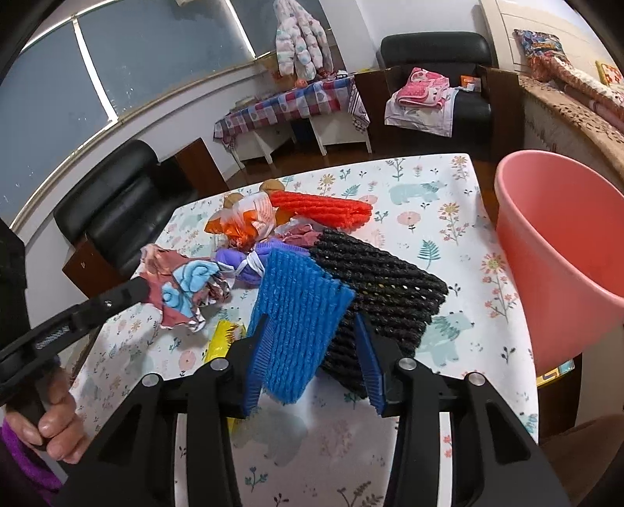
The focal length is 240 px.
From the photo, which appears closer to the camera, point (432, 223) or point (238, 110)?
point (432, 223)

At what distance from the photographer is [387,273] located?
14.4cm

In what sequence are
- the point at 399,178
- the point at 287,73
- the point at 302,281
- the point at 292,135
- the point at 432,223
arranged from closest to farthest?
1. the point at 302,281
2. the point at 432,223
3. the point at 399,178
4. the point at 287,73
5. the point at 292,135

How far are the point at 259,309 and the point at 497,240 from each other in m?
0.192

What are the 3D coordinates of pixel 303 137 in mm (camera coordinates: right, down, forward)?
(-88, -1095, 2019)

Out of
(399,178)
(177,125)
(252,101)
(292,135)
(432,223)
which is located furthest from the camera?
(292,135)

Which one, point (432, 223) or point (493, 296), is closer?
point (493, 296)

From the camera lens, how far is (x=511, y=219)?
13.4 cm

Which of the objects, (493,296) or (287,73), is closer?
(493,296)

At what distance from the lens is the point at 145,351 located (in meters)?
0.207

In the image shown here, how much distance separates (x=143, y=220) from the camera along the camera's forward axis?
1035 mm

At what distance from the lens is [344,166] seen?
312mm

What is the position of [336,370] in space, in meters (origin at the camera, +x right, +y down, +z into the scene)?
(0.014, 0.065, 0.127)

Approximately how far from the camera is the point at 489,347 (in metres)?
0.113

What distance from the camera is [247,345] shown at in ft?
0.298

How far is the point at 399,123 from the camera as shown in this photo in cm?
108.1

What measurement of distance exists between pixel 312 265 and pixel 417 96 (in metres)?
1.240

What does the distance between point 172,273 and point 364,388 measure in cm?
15.4

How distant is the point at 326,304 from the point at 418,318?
55 millimetres

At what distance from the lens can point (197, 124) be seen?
1.617m

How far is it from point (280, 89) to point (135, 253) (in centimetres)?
159.7

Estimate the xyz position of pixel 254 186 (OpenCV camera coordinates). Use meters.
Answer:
(-0.094, -0.112, 0.364)

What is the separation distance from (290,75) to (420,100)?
972mm
